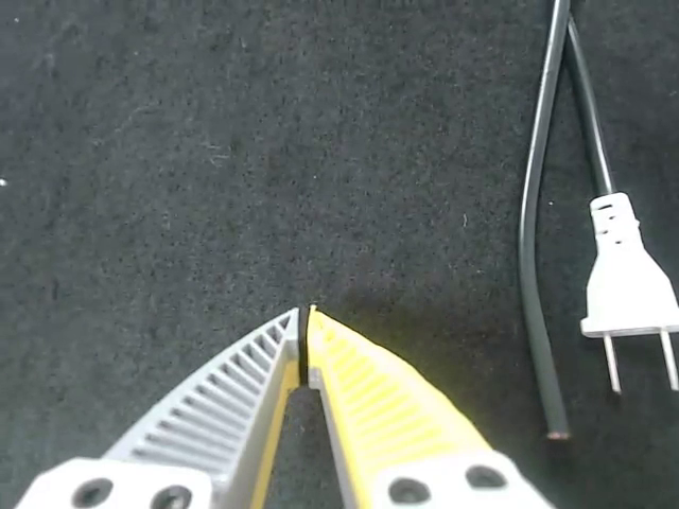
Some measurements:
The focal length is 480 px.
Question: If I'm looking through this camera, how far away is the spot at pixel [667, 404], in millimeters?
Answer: Around 133 mm.

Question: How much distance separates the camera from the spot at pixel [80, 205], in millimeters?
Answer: Around 150 mm.

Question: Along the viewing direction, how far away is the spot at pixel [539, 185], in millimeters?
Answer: Roughly 143 mm.

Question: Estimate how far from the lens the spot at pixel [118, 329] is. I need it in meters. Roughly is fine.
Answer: 0.14 m, roughly.

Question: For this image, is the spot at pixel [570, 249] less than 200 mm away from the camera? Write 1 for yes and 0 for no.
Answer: 1

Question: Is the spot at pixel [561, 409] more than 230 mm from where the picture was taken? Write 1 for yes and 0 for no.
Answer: 0

